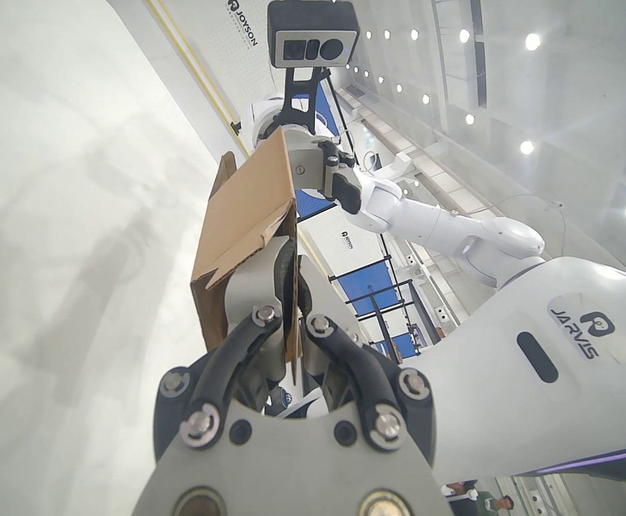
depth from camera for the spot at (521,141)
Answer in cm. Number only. 377.1
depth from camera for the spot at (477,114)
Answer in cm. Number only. 431.6
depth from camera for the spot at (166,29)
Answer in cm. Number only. 199.5
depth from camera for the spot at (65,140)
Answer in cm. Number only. 21.8
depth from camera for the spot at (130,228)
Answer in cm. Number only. 26.4
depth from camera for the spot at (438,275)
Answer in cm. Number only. 532.5
